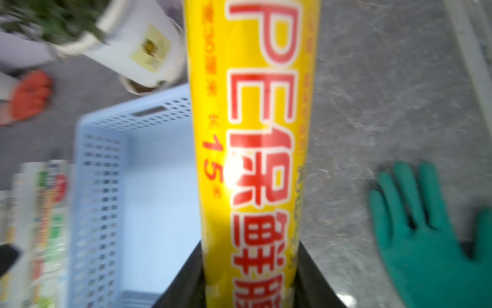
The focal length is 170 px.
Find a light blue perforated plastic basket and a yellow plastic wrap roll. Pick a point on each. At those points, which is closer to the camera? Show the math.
Light blue perforated plastic basket: at (135, 223), depth ~ 32.9 cm
Yellow plastic wrap roll: at (252, 41), depth ~ 4.6 cm
Compare the depths: 4.6 < 32.9
Answer: yellow plastic wrap roll
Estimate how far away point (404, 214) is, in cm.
21.0
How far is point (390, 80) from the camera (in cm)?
24.4
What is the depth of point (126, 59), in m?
0.275
